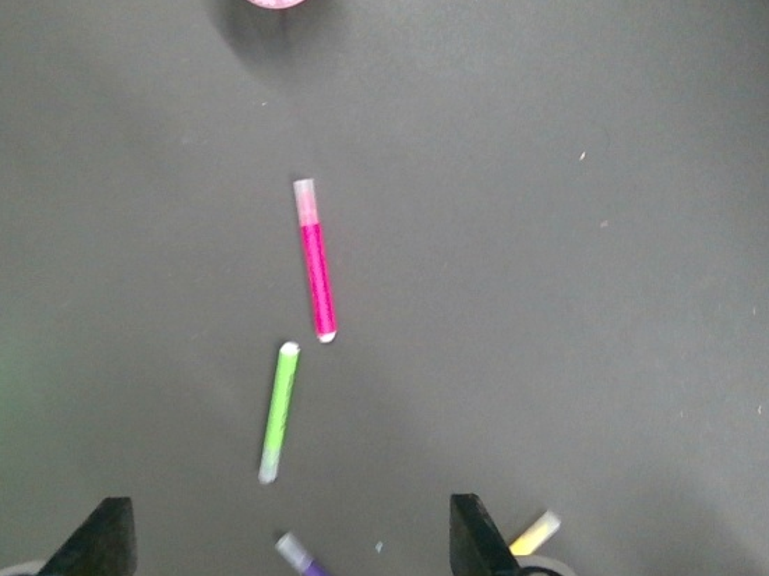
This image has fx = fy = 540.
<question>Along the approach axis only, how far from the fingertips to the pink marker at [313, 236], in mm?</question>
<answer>Around 283 mm</answer>
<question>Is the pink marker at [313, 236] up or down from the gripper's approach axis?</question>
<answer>Up</answer>
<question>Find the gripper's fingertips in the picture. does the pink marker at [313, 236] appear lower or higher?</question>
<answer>Higher</answer>
